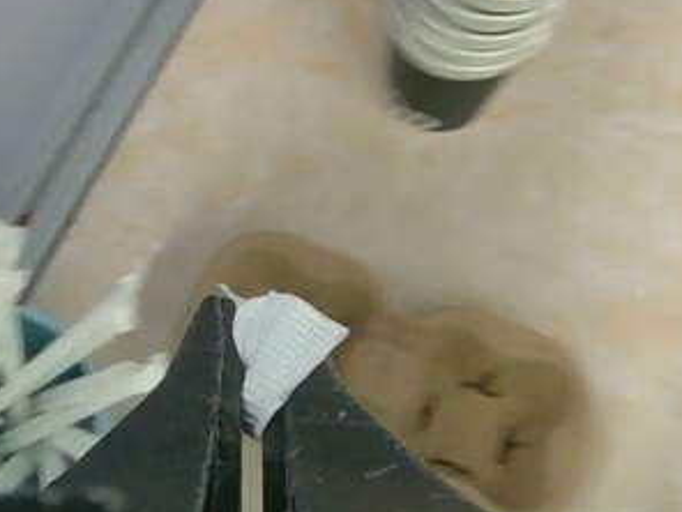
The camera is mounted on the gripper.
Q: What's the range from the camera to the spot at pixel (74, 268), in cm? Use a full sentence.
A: Measured from the camera, the spot at pixel (74, 268) is 59.6 centimeters away.
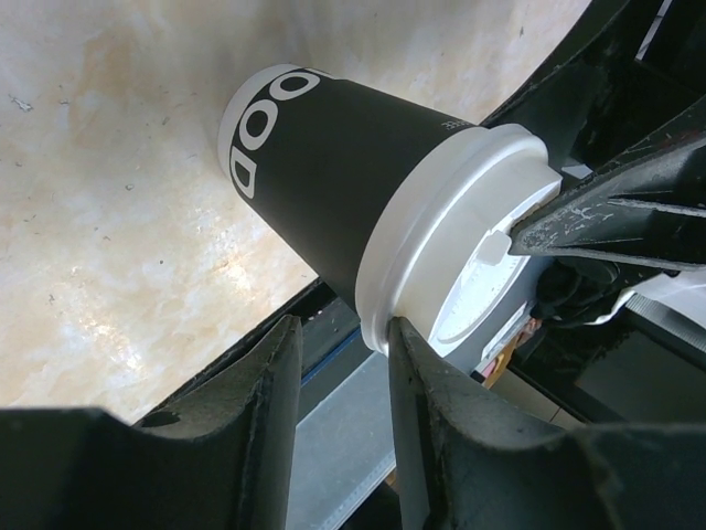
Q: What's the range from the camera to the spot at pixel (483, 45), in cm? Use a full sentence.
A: Measured from the camera, the spot at pixel (483, 45) is 30.7 centimeters away.
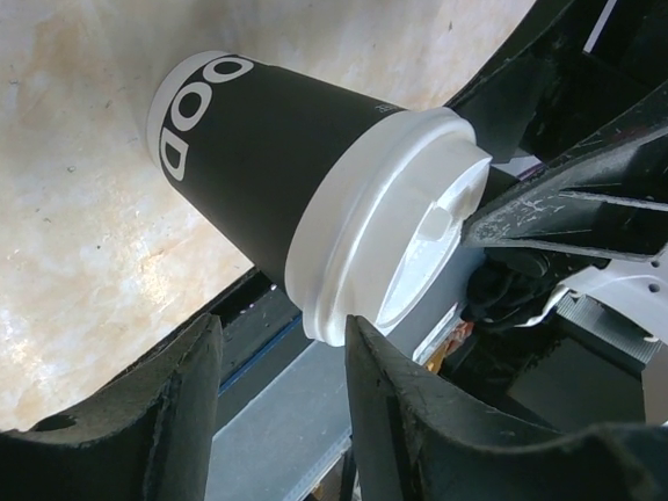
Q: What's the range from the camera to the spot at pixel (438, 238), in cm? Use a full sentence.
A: Measured from the camera, the spot at pixel (438, 238) is 15.4 centimeters away.
